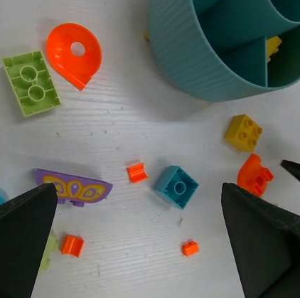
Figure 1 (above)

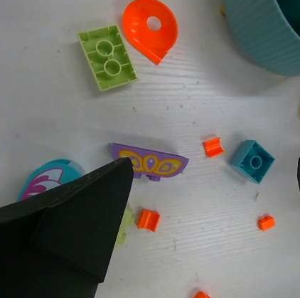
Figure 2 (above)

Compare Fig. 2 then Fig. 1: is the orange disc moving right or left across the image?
left
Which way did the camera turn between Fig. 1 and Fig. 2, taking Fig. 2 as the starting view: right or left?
right
